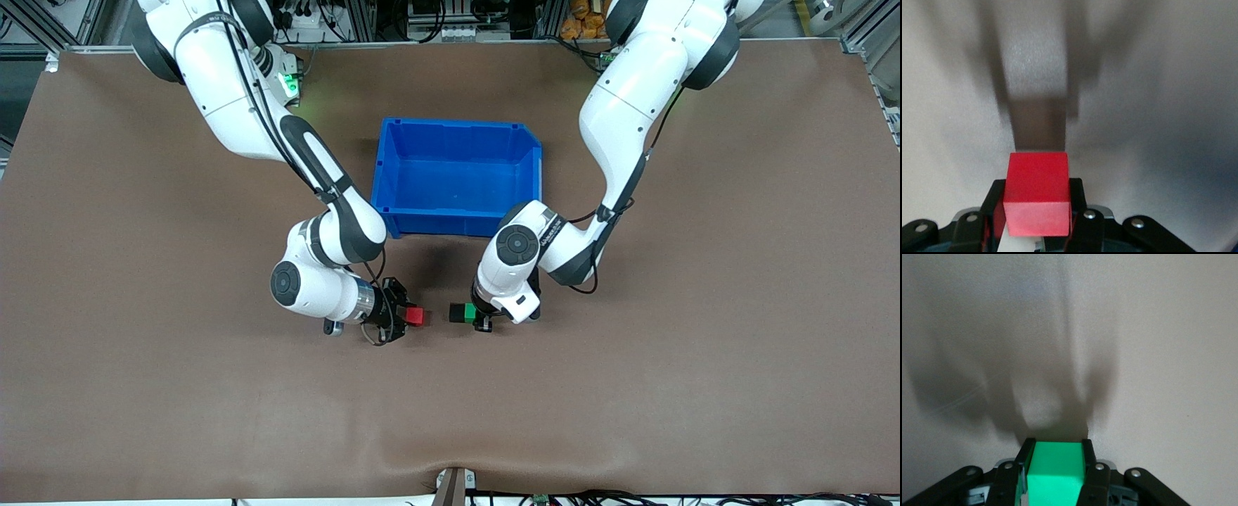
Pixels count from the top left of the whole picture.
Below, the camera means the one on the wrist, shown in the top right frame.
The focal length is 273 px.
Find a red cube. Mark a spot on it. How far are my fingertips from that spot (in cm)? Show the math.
Where the fingertips would meet: pixel (1037, 192), depth ≈ 16.4 cm
Red cube: pixel (1036, 193), depth ≈ 14.4 cm
Ahead = object depth - fingertip depth = 14.4 - 16.4 = -2.0 cm
Right of the fingertips ≈ 0.1 cm
Down from the fingertips ≈ -0.7 cm
Distance = sqrt(ahead^2 + right^2 + down^2) = sqrt((-2.0)^2 + 0.1^2 + (-0.7)^2) = 2.1 cm
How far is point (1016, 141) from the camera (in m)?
0.188
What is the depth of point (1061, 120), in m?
0.180
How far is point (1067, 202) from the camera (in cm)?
14.0
